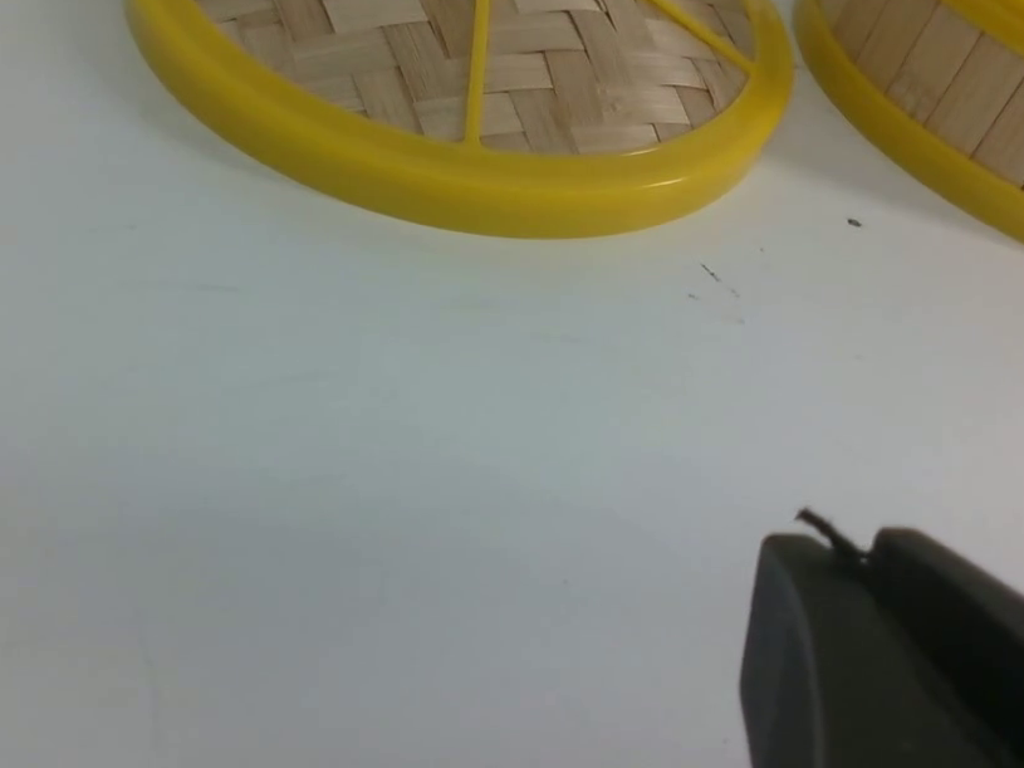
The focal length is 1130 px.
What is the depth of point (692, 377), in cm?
28.8
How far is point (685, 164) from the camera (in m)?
0.32
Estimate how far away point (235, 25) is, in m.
0.32
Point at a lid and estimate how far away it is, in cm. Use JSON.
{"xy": [461, 40], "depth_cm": 32.5}
